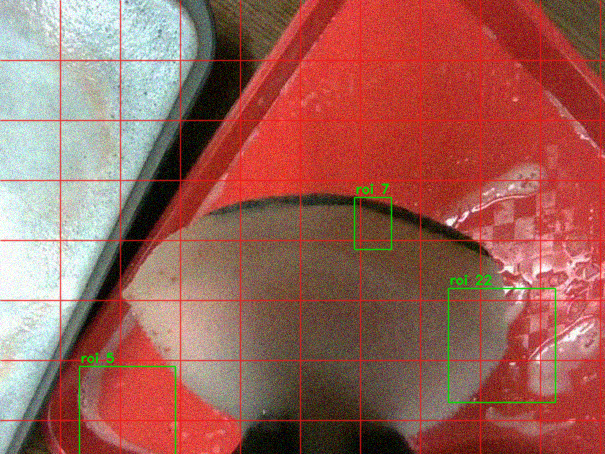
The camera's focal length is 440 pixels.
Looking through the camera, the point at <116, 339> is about 21.5 centimeters away.
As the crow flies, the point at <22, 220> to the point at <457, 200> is 19.5 centimeters.
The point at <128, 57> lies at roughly 17.2 centimeters from the camera.
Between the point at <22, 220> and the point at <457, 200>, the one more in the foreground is the point at <22, 220>.
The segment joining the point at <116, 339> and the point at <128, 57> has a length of 12.9 centimeters.
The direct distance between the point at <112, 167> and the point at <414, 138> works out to 13.2 centimeters.
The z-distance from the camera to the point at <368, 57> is 18.6 centimeters.
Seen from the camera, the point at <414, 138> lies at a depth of 20.1 centimeters.
